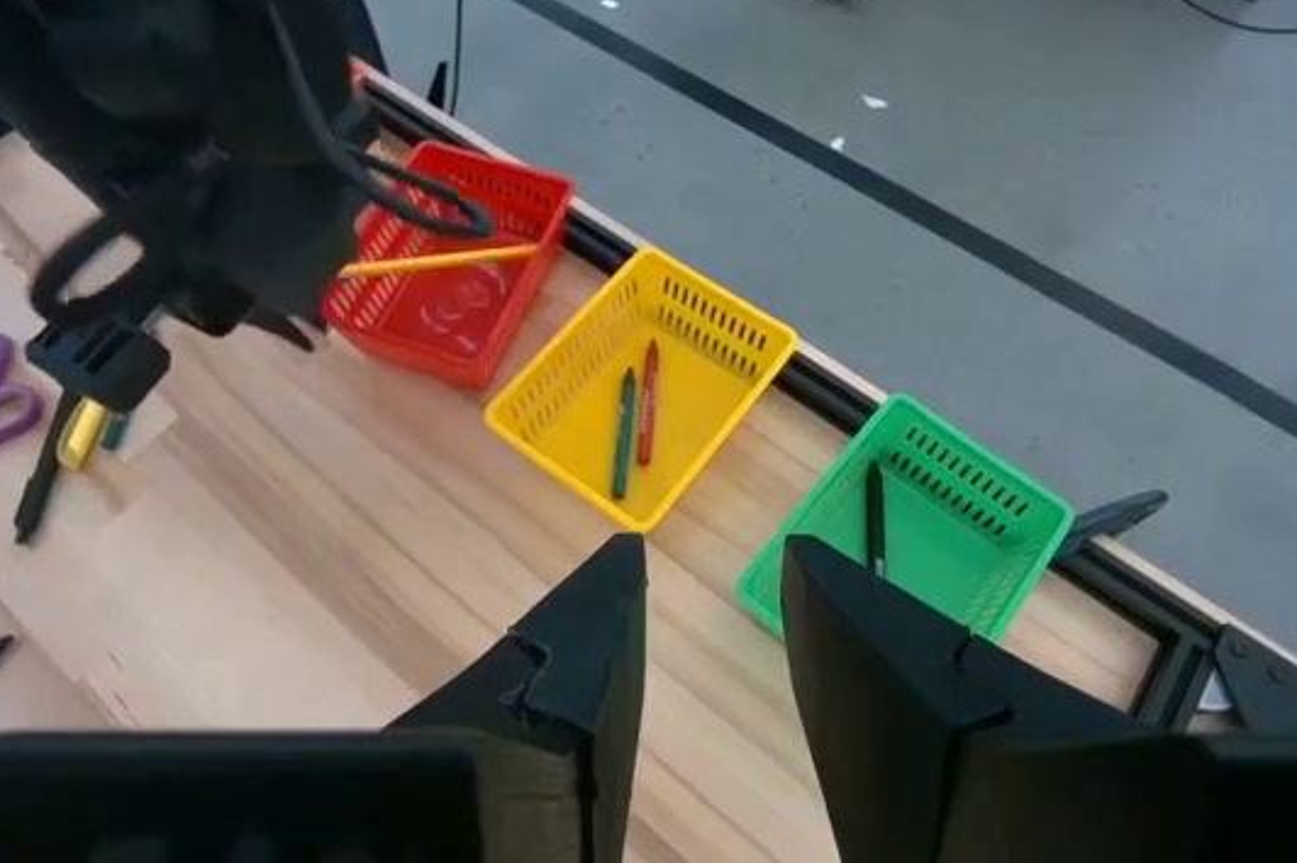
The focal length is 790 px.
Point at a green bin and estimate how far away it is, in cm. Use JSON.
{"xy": [976, 520], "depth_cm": 45.5}
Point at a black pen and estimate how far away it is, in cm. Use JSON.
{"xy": [874, 476], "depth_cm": 47.2}
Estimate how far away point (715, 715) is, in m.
0.41
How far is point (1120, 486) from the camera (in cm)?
135.9
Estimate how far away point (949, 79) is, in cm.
184.3
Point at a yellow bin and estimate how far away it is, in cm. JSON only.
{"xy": [727, 347], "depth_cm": 49.7}
